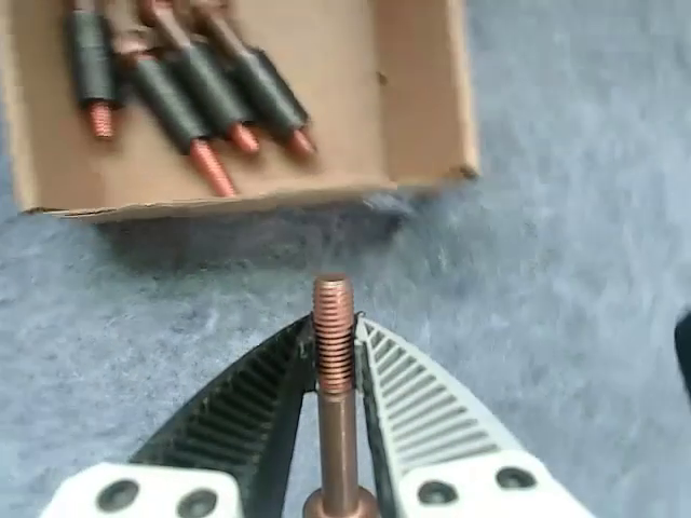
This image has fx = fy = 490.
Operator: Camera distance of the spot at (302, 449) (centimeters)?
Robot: 21.6 cm.
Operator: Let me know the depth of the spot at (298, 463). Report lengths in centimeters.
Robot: 21.6 cm.
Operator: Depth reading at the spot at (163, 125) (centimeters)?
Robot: 19.6 cm.
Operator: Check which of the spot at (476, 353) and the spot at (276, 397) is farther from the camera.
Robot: The spot at (476, 353).
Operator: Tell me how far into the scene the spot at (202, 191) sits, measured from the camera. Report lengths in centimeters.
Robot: 20.9 cm.
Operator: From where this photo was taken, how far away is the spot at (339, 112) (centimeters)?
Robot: 21.2 cm.
